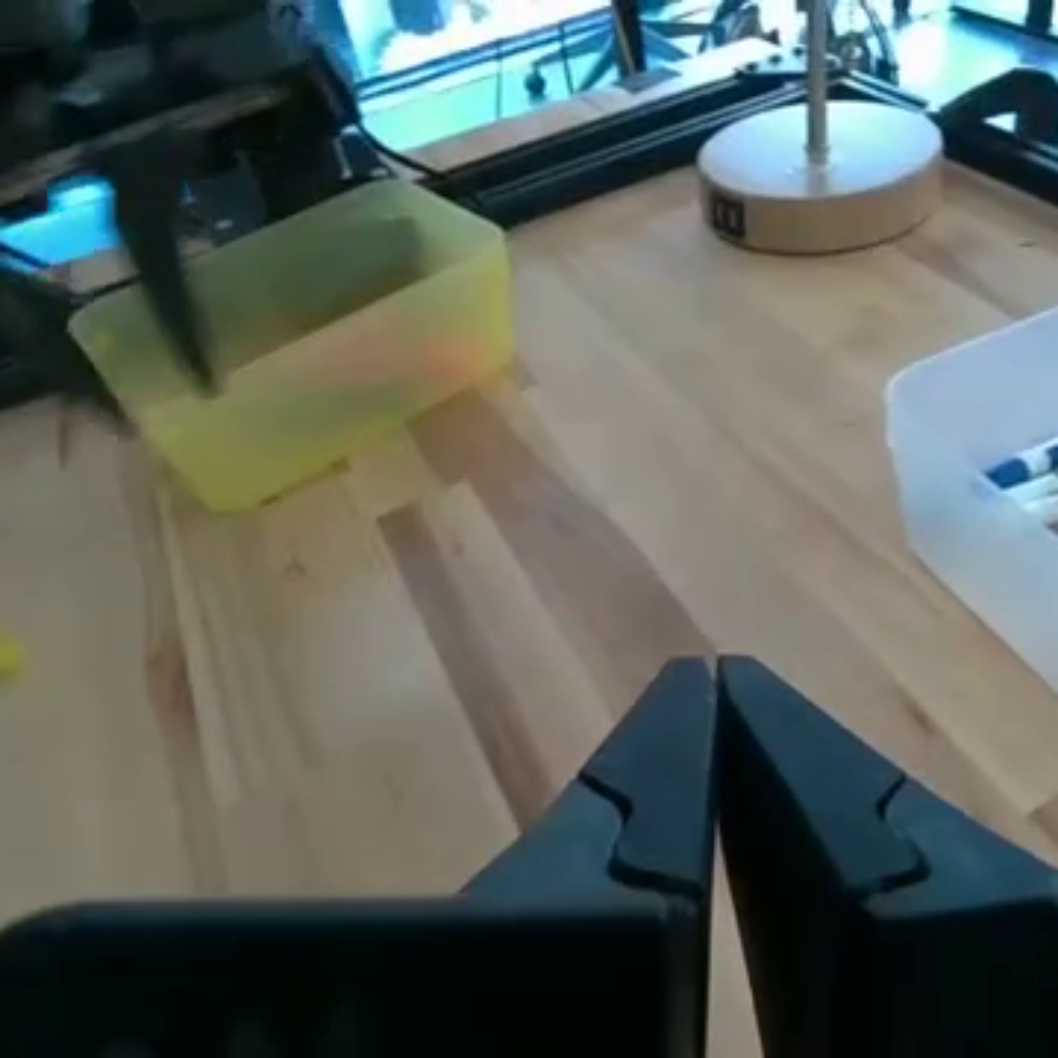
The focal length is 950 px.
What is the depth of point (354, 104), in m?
0.543
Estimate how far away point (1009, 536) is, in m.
0.285
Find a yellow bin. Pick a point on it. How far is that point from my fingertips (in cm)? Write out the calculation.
Where the fingertips would meet: pixel (723, 690), depth ~ 10.9 cm
Yellow bin: pixel (348, 362), depth ~ 42.4 cm
Ahead = object depth - fingertip depth = 42.4 - 10.9 = 31.5 cm
Right of the fingertips ~ -13.7 cm
Down from the fingertips ~ -9.3 cm
Straight-line distance = sqrt(ahead**2 + right**2 + down**2) = sqrt(31.5**2 + (-13.7)**2 + (-9.3)**2) = 35.6 cm
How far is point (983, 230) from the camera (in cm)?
52.0
